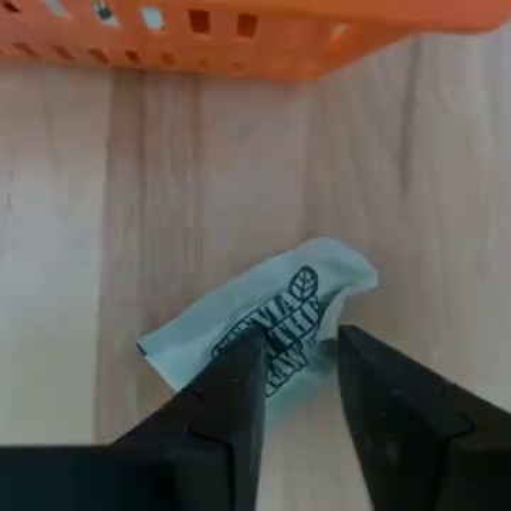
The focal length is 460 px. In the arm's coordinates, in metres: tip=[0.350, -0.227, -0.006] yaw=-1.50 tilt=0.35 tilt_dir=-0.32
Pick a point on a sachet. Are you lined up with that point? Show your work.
Sachet: at (293, 352)
Going straight down, the gripper lands at: (296, 340)
Error right in the image ≈ -0.001 m
Error up in the image ≈ -0.003 m
Image right, in the arm's axes = (cos(yaw), sin(yaw)) = (cos(-1.50), sin(-1.50)) = (0.071, -0.997)
Image up, in the arm's axes = (-sin(yaw), cos(yaw)) = (0.997, 0.071)
Move = error right · image right + error up · image up = -0.001 · (0.071, -0.997) + (-0.003) · (0.997, 0.071) = (-0.003, 0.001) m
Goal = tip + move = (0.350, -0.227) + (-0.003, 0.001) = (0.347, -0.226) m
Distance to move = √((-0.003)² + 0.001²) = 0.003 m
Lined up (within 0.02 m)? 0.003 < 0.02, so yes
